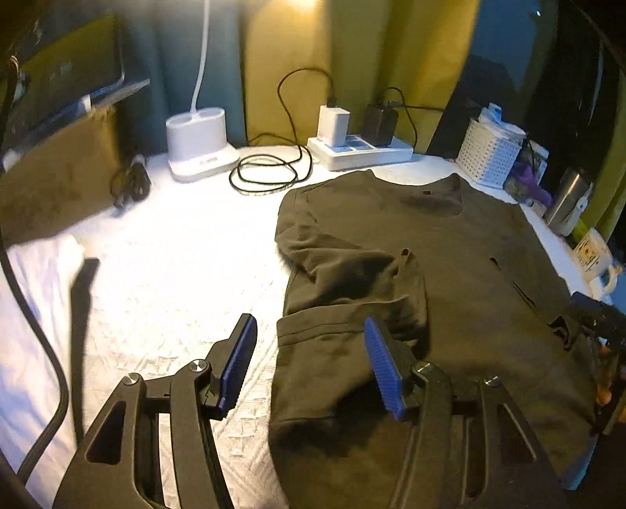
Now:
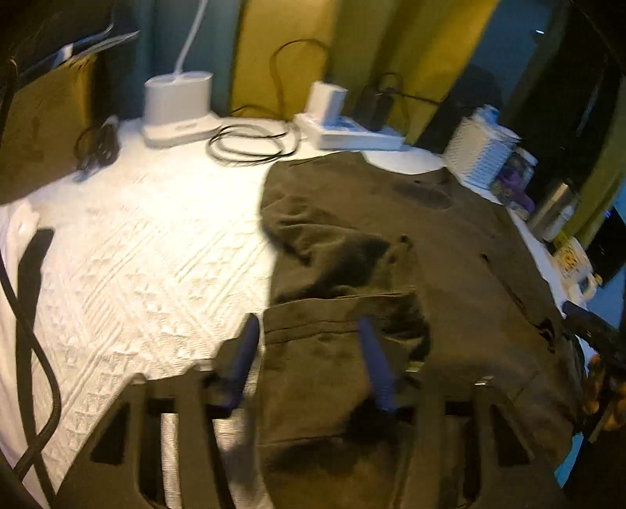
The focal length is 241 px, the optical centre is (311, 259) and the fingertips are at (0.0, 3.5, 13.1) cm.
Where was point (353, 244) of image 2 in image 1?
[352, 263]
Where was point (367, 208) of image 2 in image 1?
[374, 225]
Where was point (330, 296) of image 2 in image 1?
[331, 304]
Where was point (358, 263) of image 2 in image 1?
[357, 278]
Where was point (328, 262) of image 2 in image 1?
[327, 280]
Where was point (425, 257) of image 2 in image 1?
[430, 266]
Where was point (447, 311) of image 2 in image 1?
[452, 316]
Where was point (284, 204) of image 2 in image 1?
[294, 232]
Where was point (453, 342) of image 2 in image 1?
[457, 344]
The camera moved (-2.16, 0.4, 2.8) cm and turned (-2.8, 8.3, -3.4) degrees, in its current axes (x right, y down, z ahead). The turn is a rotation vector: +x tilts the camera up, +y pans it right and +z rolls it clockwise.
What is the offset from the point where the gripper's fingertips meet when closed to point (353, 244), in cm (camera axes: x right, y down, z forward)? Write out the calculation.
Match in image 1: (352, 263)
Lens distortion: small
Without the rotation = (352, 263) rotated by (2.8, -8.3, 3.4) degrees = (317, 253)
Parallax in x = 317 − 353 = -36 px
Pixels from centre = 317 − 311 = 6 px
Depth = (focal length × move right − pixels from centre × move ahead) / parallax = (241 × (-2.16) − 6 × 2.8) / (-36) = (-520.56 − 16.8) / (-36) = -537.36 / (-36) = 14.9 cm
Right of the camera = (x − centre x) × depth / focal length = (353 − 311) × 14.9 / 241 = 2.6 cm
Down from the camera = (y − centre y) × depth / focal length = (244 − 259) × 14.9 / 241 = -0.9 cm
From the fingertips = (right, down, depth) − fingertips = (2.6, -0.9, 14.9) − (0.0, 3.5, 13.1) = (2.6, -4.4, 1.8) cm
Between the fingers? no
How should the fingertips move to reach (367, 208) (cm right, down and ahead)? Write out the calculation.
Match in image 1: (374, 225)
Lens distortion: small
Without the rotation = (374, 225) rotated by (2.8, -8.3, 3.4) degrees = (340, 217)
Parallax in x = 340 − 367 = -27 px
Pixels from centre = 340 − 311 = 29 px
Depth = (focal length × move right − pixels from centre × move ahead) / parallax = (241 × (-2.16) − 29 × 2.8) / (-27) = (-520.56 − 81.2) / (-27) = -601.76 / (-27) = 22.3 cm
Right of the camera ≈ 5.5 cm
Down from the camera ≈ -4.8 cm
From the fingertips = (right, down, depth) − fingertips = (5.5, -4.8, 22.3) − (0.0, 3.5, 13.1) = (5.5, -8.3, 9.2) cm
Between the fingers? no
